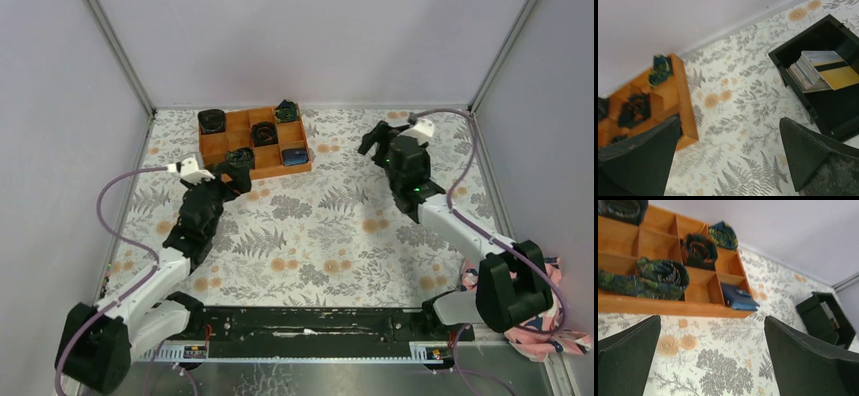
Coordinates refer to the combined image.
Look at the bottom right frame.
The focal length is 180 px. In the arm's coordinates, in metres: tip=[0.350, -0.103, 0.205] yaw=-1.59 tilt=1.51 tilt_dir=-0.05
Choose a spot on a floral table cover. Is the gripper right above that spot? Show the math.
Floral table cover: pixel (725, 366)
Where the gripper would land: (655, 371)
Gap right in the picture: about 0.134 m
Gap up in the picture: about 0.026 m
Picture right, in the arm's axes = (cos(yaw), sin(yaw)) = (cos(-1.59), sin(-1.59)) = (-0.019, -1.000)
Picture up, in the arm's axes = (-sin(yaw), cos(yaw)) = (1.000, -0.019)
Move = gap right * picture right + gap up * picture up = 0.134 * (-0.019, -1.000) + 0.026 * (1.000, -0.019) = (0.023, -0.134) m
Target = tip + move = (0.350, -0.103) + (0.023, -0.134) = (0.373, -0.237) m
Distance to move = sqrt(0.023^2 + (-0.134)^2) = 0.136 m
Lined up (within 0.02 m)? 0.136 >= 0.02, so no
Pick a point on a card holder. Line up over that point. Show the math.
Card holder: pixel (738, 298)
Where the gripper would land: (655, 371)
Gap right in the picture: about 0.129 m
Gap up in the picture: about 0.151 m
Picture right, in the arm's axes = (cos(yaw), sin(yaw)) = (cos(-1.59), sin(-1.59)) = (-0.019, -1.000)
Picture up, in the arm's axes = (-sin(yaw), cos(yaw)) = (1.000, -0.019)
Move = gap right * picture right + gap up * picture up = 0.129 * (-0.019, -1.000) + 0.151 * (1.000, -0.019) = (0.149, -0.132) m
Target = tip + move = (0.350, -0.103) + (0.149, -0.132) = (0.499, -0.235) m
Distance to move = sqrt(0.149^2 + (-0.132)^2) = 0.199 m
Lined up to begin with (within 0.02 m)? 0.199 >= 0.02, so no
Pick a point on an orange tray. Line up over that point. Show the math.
Orange tray: pixel (641, 305)
Where the gripper would land: (655, 371)
Gap right in the picture: about -0.050 m
Gap up in the picture: about 0.093 m
Picture right, in the arm's axes = (cos(yaw), sin(yaw)) = (cos(-1.59), sin(-1.59)) = (-0.019, -1.000)
Picture up, in the arm's axes = (-sin(yaw), cos(yaw)) = (1.000, -0.019)
Move = gap right * picture right + gap up * picture up = -0.050 * (-0.019, -1.000) + 0.093 * (1.000, -0.019) = (0.094, 0.048) m
Target = tip + move = (0.350, -0.103) + (0.094, 0.048) = (0.444, -0.055) m
Distance to move = sqrt(0.094^2 + 0.048^2) = 0.106 m
Lined up to begin with (within 0.02 m)? 0.106 >= 0.02, so no
